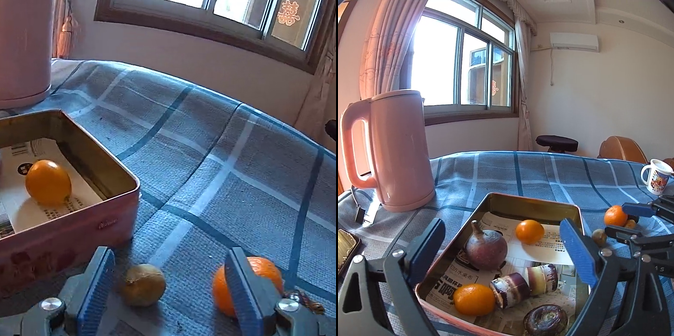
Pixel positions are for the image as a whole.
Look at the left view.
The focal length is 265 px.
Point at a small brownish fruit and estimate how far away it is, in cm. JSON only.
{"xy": [143, 284], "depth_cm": 14.8}
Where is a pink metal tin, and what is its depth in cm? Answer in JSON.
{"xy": [5, 271], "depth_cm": 12.3}
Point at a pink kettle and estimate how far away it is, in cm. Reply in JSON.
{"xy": [14, 34], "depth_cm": 28.1}
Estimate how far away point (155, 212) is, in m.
0.232
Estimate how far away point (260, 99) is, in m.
1.758
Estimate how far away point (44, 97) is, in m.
0.376
